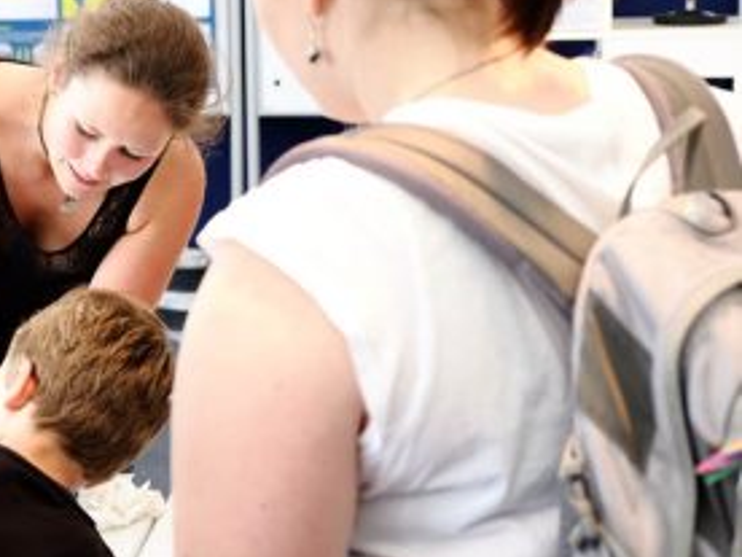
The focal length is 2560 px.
Seen from the camera, point column 584, row 98 lies at a depth of 239cm.
From where the picture was taken, point column 485, row 160 is about 232cm away.
The distance of the woman with brown hair at column 47, row 165 from the backpack strap at column 469, row 200 is about 147cm.
The straight-line distance between point column 485, row 160 and point column 584, row 98 is 14cm.
Measured from the camera, the backpack strap at column 469, row 200 is 230cm away.
From the lens, the woman with brown hair at column 47, row 165 is about 371cm away.
